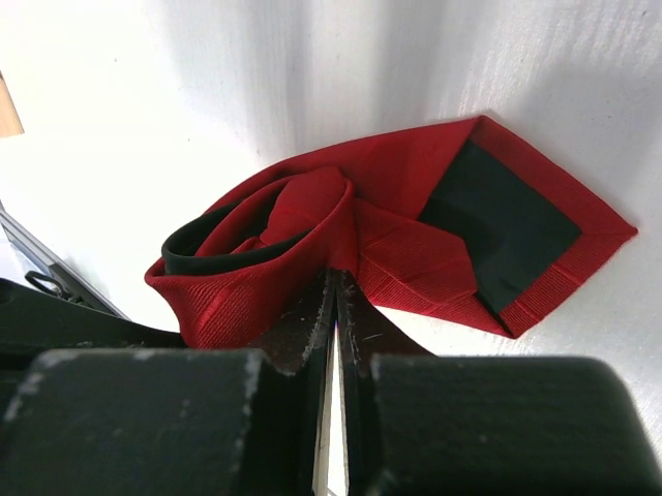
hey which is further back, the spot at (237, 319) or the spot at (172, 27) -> The spot at (172, 27), it's more distant.
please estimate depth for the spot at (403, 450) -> The depth is 2.7 cm.
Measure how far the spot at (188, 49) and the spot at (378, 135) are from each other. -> ~12.6 cm
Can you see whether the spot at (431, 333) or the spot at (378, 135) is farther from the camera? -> The more distant is the spot at (431, 333).
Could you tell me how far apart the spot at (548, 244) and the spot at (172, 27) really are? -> That's roughly 21.3 cm.
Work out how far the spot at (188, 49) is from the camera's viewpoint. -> The spot at (188, 49) sits about 19.9 cm away.
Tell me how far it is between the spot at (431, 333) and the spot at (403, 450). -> Looks like 15.3 cm.
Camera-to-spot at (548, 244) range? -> 12.7 cm.
